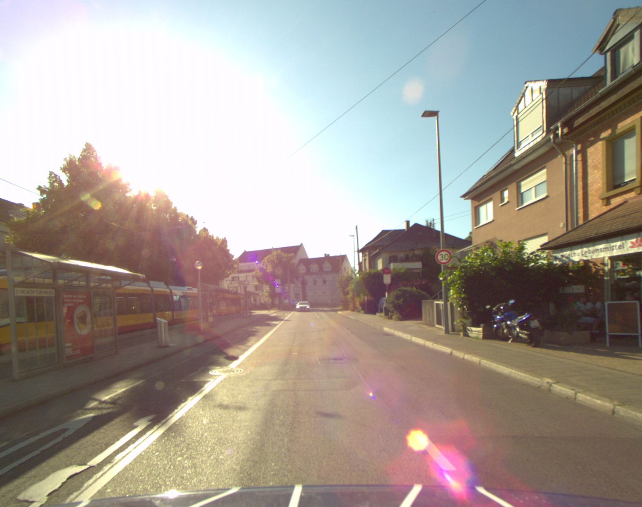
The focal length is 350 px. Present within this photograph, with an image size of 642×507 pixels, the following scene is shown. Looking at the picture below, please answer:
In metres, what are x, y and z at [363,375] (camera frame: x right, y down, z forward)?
(0.93, 2.75, 7.66)

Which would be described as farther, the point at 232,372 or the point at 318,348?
the point at 318,348

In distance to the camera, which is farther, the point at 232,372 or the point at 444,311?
the point at 444,311

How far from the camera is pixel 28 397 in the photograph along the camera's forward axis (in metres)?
5.75

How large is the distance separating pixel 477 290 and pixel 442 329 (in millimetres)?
3143

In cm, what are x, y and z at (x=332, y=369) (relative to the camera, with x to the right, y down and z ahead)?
(27, 288, 841)

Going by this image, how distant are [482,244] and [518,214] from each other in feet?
11.7

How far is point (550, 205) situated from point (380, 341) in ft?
29.0

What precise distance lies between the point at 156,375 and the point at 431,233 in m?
45.3

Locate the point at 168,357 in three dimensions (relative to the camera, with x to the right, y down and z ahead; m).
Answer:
(-4.95, 3.34, 10.71)

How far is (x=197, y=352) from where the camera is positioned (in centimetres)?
1200

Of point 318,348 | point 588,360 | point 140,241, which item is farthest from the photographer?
point 140,241

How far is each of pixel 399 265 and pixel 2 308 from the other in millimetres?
39798

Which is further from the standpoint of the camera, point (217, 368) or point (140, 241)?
point (140, 241)

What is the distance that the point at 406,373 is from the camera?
780cm

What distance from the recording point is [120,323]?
18.8 m

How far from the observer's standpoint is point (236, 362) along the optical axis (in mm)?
9858

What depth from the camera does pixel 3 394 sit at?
604 centimetres

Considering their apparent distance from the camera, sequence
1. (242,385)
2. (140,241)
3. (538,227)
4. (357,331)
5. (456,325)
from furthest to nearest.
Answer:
(140,241), (357,331), (538,227), (456,325), (242,385)

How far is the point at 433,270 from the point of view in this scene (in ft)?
139

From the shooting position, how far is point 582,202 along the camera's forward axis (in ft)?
45.2

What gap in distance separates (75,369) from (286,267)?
6264cm

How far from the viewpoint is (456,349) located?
1072 centimetres
